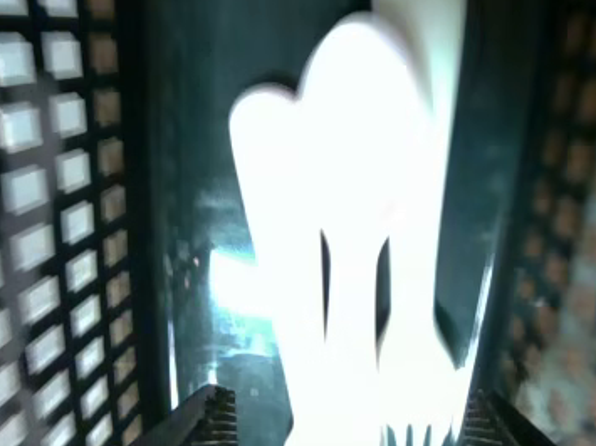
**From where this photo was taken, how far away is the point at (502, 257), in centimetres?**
16.0 centimetres

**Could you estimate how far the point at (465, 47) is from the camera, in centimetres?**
14.1 centimetres

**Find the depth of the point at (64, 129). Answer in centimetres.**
12.9 centimetres

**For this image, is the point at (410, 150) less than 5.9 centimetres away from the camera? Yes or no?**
no

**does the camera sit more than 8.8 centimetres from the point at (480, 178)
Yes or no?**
yes

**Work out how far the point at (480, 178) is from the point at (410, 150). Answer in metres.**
0.032 metres

